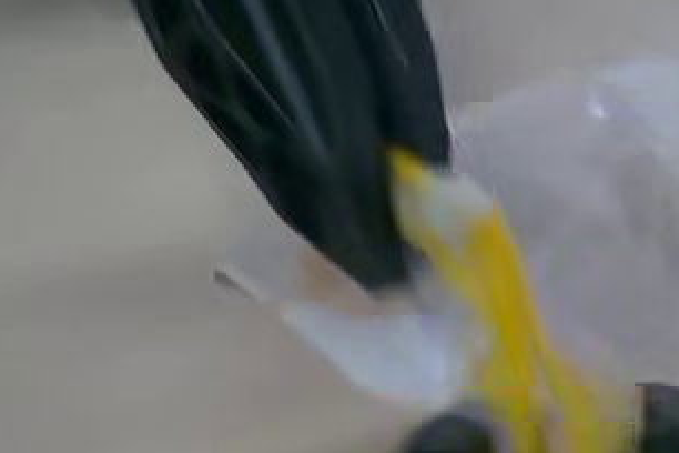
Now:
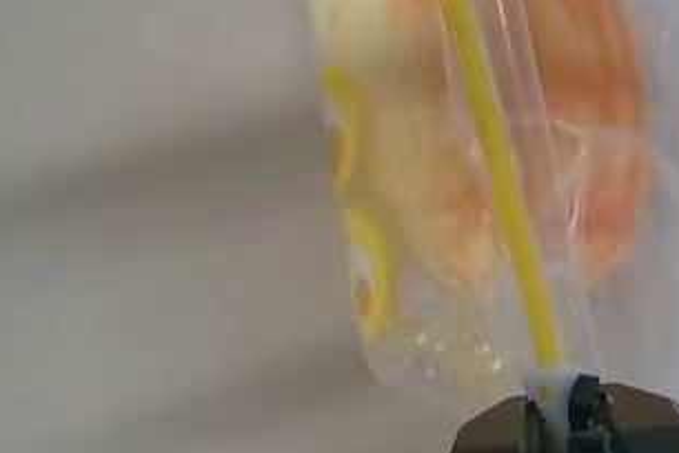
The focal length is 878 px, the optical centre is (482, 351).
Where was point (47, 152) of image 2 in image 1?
out of view
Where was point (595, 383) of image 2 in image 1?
on the gripper
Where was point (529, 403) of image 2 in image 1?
on the gripper
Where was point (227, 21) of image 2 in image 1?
out of view
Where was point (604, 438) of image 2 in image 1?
on the gripper
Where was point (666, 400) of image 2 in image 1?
on the gripper
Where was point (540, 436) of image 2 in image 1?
on the gripper
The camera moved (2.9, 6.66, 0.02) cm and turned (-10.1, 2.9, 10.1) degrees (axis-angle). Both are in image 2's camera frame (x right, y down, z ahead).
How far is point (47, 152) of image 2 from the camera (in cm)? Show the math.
Match in image 1: out of view, so can't triangulate
Depth by eye ≈ 16.1 cm
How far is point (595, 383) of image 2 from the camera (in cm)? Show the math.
Match in image 1: it moves with the camera, so can't triangulate
Depth by eye ≈ 9.5 cm
